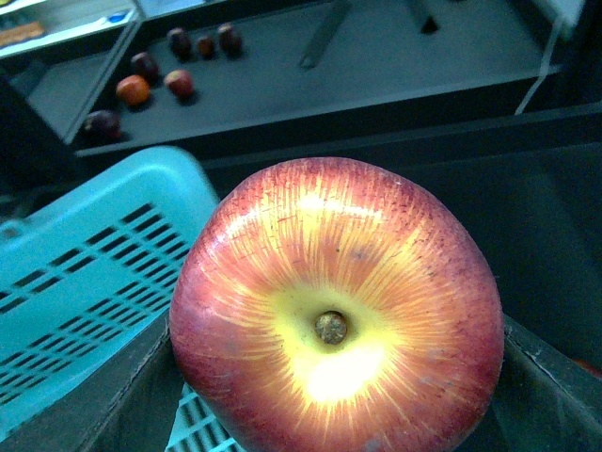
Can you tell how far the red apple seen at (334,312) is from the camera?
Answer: Around 3.0 inches
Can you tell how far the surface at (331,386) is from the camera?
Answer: Around 2.9 inches
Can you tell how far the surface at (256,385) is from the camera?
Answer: Around 2.9 inches
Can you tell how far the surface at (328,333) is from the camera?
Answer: Around 3.0 inches
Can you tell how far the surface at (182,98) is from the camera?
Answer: Around 40.9 inches
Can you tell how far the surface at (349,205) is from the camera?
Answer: Around 2.8 inches
